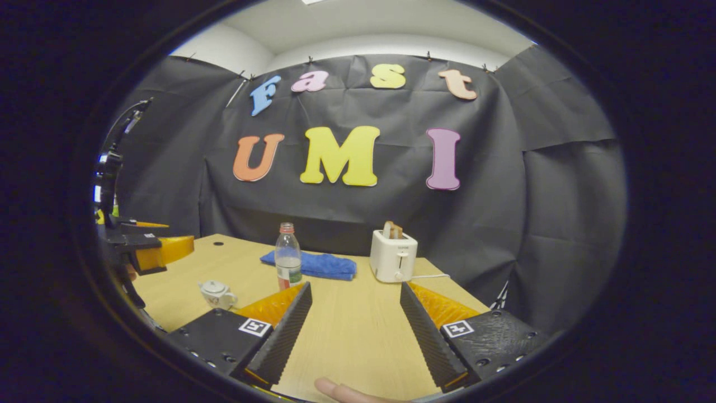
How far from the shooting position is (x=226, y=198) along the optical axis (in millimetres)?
900

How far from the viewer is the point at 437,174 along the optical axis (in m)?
0.68

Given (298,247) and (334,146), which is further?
(334,146)

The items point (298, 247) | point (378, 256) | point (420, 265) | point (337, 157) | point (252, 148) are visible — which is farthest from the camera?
point (252, 148)

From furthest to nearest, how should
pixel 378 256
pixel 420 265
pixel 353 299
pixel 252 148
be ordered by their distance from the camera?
pixel 252 148 > pixel 420 265 > pixel 378 256 > pixel 353 299

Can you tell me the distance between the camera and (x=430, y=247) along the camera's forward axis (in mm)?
743

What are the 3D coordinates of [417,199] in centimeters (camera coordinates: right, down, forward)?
(23.7, -2.7, 71.3)

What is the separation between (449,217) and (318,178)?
609 mm

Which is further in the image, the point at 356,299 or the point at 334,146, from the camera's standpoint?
the point at 334,146

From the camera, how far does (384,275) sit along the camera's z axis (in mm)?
540

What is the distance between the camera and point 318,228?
0.81m

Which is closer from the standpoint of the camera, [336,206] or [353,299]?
[353,299]

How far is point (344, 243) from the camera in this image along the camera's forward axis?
81.1 cm

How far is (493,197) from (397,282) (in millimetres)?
558

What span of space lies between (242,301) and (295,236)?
21.06 inches

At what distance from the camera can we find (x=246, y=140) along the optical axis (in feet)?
2.98

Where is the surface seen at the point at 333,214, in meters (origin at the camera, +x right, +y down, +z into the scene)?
(-0.117, 0.047, 0.794)

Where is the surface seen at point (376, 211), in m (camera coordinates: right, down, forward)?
(0.072, 0.031, 0.755)

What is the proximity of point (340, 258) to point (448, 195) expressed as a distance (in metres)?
0.53

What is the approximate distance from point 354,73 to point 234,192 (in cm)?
107.0

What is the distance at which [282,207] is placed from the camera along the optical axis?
83.4 cm

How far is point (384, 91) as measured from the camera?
0.76 m

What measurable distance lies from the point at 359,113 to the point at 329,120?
0.15 meters
